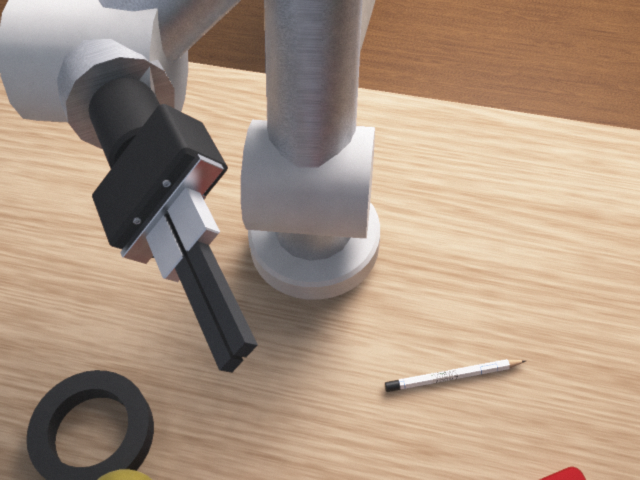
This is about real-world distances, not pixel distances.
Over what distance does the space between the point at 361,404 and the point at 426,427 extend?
6.6 cm

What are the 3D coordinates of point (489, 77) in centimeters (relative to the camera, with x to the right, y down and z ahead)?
(45.6, -43.7, 201.5)

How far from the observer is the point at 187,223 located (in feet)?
1.549

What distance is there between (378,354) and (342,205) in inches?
6.79

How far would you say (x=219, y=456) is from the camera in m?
0.714

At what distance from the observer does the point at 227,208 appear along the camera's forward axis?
87.1 cm

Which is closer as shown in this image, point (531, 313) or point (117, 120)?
point (117, 120)

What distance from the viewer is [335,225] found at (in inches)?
27.75

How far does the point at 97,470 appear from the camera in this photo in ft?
2.249

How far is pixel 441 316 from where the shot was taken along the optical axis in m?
0.787

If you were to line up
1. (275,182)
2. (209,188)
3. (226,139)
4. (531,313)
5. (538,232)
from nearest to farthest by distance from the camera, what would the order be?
(209,188)
(275,182)
(531,313)
(538,232)
(226,139)

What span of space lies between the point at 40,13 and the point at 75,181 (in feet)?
1.155

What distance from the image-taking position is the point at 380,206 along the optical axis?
86.6 cm

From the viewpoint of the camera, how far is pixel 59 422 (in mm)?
733

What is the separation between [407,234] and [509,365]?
187 millimetres

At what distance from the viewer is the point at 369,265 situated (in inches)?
31.44

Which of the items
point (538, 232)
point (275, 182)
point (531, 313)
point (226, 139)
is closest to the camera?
point (275, 182)

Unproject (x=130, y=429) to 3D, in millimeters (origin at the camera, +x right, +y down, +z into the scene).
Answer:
(-178, 178, 706)

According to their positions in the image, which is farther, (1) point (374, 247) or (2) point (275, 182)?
(1) point (374, 247)

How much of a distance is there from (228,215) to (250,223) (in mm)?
151

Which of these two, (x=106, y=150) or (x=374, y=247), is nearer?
(x=106, y=150)

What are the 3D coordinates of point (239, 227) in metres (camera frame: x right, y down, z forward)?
(-0.092, -0.014, 0.856)

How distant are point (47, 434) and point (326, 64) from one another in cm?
42.9
